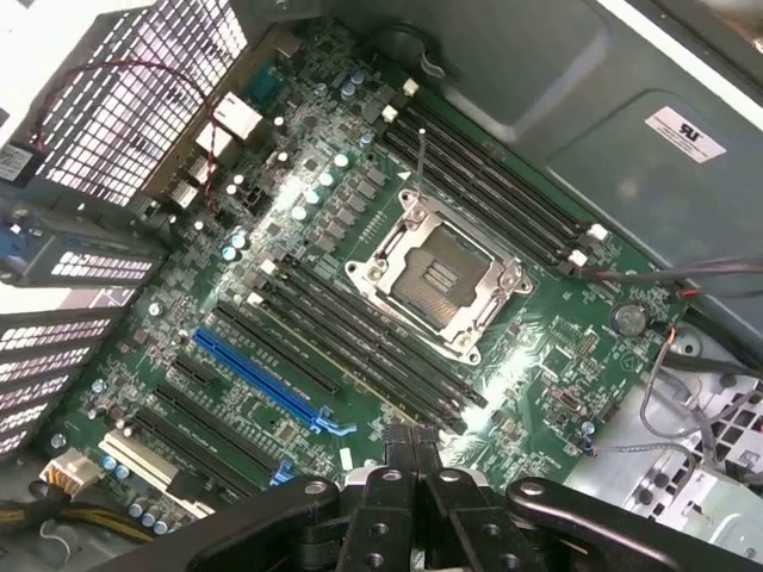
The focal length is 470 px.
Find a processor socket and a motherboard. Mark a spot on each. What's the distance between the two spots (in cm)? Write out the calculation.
Processor socket: at (435, 274), depth ≈ 29.3 cm
Motherboard: at (346, 294), depth ≈ 28.8 cm
Difference across the image ≈ 5.7 cm
Depth difference = 29.3 - 28.8 = 0.5 cm
Straight-line distance = √(difference across the image² + depth difference²) = √(5.7² + 0.5²) = 5.7 cm
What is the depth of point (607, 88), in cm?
19.8
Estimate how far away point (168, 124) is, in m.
0.237
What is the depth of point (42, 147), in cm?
16.8
